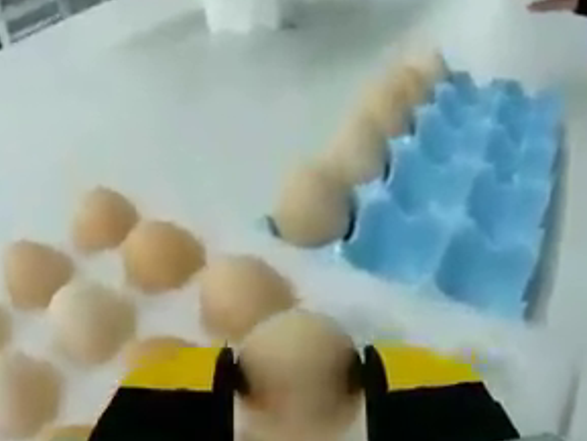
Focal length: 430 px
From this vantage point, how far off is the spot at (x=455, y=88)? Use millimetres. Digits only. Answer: 319
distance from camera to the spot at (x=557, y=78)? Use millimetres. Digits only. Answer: 390
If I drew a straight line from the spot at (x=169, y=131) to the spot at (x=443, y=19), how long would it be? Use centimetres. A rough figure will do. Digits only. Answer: 43
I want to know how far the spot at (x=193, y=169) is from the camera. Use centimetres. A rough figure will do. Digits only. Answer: 33
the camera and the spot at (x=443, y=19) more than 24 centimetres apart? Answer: yes
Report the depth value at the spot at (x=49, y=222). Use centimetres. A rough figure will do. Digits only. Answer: 29
